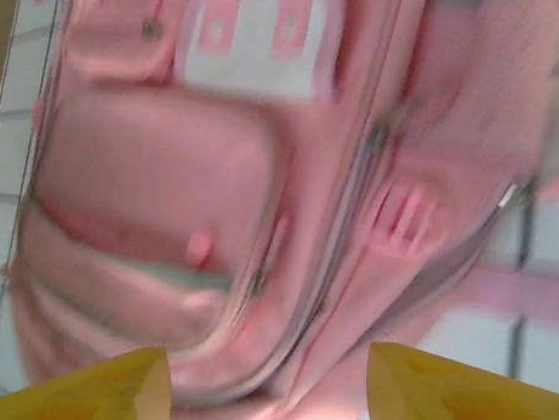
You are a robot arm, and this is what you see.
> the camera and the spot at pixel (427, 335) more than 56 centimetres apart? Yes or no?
No.
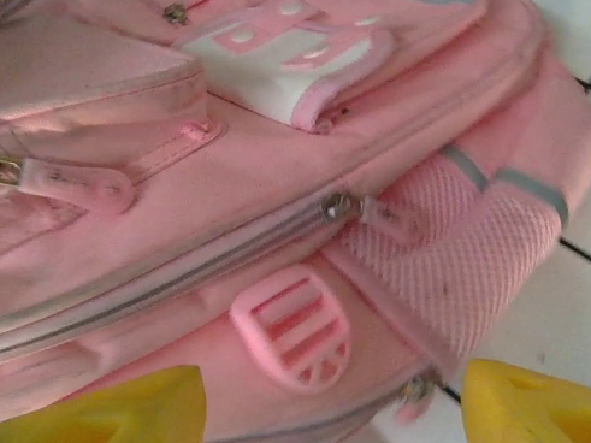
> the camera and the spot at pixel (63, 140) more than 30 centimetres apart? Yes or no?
No.
